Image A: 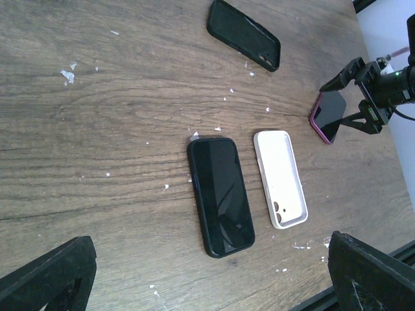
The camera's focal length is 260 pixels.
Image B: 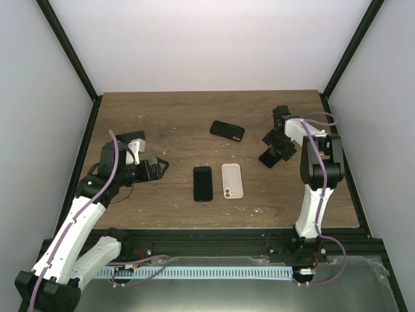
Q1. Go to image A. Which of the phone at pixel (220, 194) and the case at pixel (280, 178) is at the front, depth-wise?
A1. The phone.

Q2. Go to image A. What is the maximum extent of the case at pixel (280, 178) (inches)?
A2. 6.1in.

